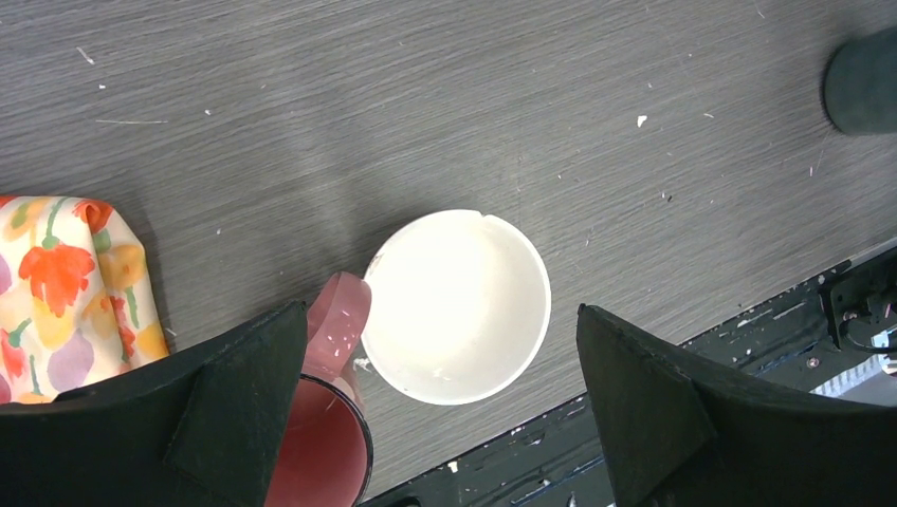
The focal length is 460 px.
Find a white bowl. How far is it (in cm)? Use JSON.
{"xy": [456, 277], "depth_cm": 31.8}
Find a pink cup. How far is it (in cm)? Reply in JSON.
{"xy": [325, 459], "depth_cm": 24.0}
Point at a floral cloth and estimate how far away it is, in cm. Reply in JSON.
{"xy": [79, 319], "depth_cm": 22.8}
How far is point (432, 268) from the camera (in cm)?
31.5
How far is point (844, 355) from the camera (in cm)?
43.9
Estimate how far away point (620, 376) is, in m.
0.112
